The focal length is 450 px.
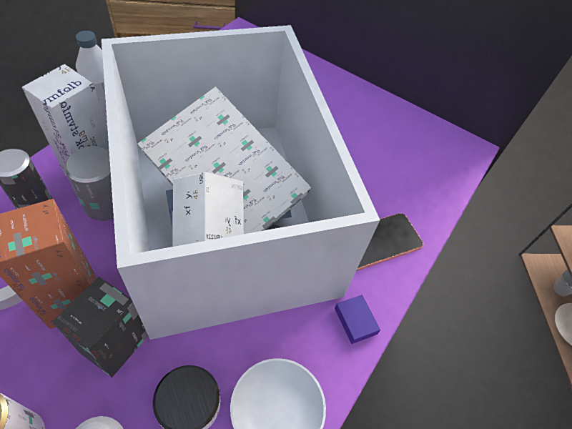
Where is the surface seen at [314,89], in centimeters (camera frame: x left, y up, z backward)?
(-4.2, 18.4, -65.9)

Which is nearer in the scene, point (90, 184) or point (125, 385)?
point (125, 385)

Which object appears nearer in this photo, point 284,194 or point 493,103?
point 284,194

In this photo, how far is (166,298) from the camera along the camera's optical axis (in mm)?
554

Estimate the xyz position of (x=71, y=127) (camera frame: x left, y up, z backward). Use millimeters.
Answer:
(321, 130, -669)

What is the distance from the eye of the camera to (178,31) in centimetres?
170.1

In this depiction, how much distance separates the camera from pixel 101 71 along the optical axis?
2.535 ft

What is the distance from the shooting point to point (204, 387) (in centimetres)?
58.3

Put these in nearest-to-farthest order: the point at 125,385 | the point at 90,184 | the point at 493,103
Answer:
the point at 125,385, the point at 90,184, the point at 493,103

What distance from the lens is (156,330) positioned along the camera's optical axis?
2.057 ft

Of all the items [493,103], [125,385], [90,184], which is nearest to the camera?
[125,385]

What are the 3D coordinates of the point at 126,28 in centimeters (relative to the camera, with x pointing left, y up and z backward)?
(59.9, 69.9, -168.6)

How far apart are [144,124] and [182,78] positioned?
0.121 m

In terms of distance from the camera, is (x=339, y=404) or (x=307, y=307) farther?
(x=307, y=307)

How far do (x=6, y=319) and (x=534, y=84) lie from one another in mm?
957

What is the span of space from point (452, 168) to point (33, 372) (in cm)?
79.8

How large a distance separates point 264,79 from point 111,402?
0.571 meters

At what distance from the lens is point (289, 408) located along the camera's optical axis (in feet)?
1.993

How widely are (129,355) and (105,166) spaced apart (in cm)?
28.1

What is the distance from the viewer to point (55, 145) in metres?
0.720

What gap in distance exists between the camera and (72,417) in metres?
0.580

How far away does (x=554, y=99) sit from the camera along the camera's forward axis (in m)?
2.391

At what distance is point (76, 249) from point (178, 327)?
6.90 inches
